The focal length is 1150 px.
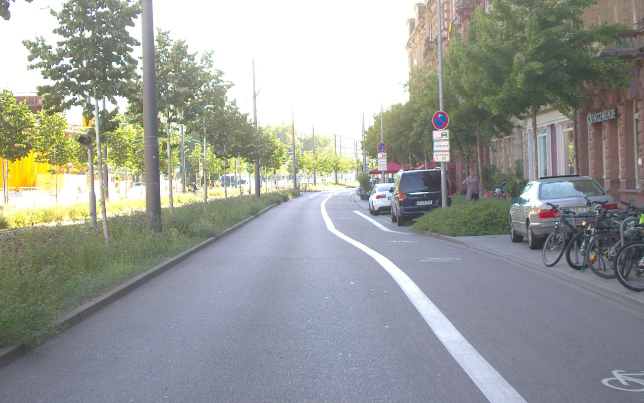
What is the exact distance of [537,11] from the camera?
3149 centimetres

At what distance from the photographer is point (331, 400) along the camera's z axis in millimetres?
8148

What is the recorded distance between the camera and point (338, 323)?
41.5 feet

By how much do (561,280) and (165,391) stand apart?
396 inches

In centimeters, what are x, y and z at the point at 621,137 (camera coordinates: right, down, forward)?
(1070, -210, 4075)

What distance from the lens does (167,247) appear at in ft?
75.3

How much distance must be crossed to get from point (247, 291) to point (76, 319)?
4300mm

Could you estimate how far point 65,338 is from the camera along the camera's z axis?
9.87 meters

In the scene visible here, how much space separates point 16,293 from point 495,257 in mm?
13569

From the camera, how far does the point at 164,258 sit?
22160 mm

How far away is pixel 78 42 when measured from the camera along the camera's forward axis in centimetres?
2158

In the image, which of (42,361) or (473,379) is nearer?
(473,379)

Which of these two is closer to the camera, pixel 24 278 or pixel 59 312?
pixel 59 312

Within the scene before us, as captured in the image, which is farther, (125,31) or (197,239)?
(197,239)

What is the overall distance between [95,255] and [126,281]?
300 cm

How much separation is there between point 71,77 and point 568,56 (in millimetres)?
14833

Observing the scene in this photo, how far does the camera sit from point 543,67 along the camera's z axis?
2893cm

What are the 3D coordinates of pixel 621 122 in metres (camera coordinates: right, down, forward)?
(10.69, -2.63, 40.72)

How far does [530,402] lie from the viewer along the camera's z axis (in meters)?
8.11

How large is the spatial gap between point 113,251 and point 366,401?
12.3 m

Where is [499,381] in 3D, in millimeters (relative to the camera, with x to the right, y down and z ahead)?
(1409, 1429, 9021)

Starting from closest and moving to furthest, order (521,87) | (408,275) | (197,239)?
1. (408,275)
2. (197,239)
3. (521,87)

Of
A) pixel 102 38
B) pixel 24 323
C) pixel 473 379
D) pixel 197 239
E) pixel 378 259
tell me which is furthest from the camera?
pixel 197 239
